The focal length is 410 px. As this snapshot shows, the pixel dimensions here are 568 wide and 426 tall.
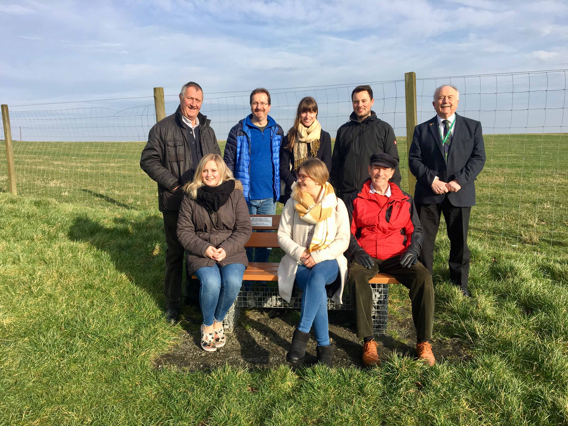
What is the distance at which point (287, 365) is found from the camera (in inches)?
128

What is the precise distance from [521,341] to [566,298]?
39.4 inches

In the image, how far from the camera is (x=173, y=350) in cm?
358

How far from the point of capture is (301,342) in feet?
10.5

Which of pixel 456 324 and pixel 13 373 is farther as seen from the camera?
pixel 456 324

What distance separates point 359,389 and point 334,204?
5.03ft

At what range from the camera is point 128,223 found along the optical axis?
22.4 ft

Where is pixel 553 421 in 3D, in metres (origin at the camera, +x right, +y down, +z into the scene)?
(1.68, 1.30, 2.54)

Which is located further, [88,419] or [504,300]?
[504,300]

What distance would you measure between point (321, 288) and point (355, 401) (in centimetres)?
89

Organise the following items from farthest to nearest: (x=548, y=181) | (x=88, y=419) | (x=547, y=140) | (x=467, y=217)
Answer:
1. (x=547, y=140)
2. (x=548, y=181)
3. (x=467, y=217)
4. (x=88, y=419)

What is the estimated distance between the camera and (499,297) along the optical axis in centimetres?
425

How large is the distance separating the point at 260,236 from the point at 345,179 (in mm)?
1142

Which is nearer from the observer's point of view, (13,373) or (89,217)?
(13,373)

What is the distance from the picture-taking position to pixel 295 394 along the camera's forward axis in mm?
2830

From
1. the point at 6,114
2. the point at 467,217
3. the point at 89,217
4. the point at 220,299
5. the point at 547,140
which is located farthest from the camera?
the point at 547,140

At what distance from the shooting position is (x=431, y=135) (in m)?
4.33

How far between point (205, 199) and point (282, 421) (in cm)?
200

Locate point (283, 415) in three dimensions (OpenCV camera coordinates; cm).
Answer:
(0, 130, 260)

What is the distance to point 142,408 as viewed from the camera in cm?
271

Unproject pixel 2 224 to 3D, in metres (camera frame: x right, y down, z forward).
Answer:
(-4.31, 0.17, 6.21)

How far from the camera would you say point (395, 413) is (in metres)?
2.64

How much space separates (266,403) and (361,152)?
8.88 ft
